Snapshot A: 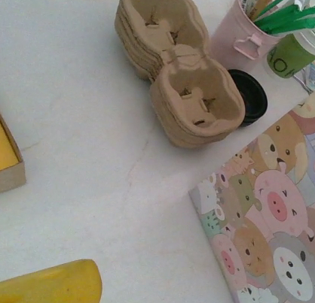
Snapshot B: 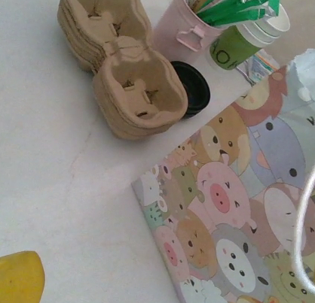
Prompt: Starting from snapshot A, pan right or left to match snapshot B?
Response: Right

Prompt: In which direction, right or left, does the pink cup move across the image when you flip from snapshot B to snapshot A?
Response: Right

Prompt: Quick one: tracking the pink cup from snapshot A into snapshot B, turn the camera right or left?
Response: Left

